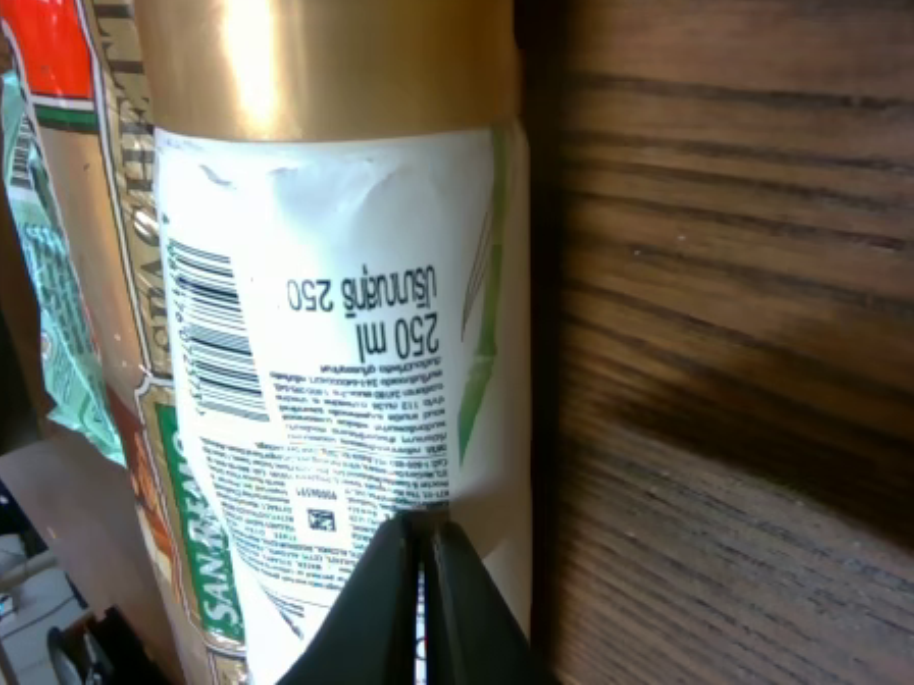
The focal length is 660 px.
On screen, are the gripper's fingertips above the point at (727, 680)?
yes
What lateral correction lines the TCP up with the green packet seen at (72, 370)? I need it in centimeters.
left 10.7 cm
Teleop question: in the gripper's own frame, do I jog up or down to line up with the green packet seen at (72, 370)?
down
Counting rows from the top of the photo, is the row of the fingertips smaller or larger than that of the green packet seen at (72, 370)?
larger
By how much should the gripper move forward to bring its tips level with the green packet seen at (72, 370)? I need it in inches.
approx. 4.1 in
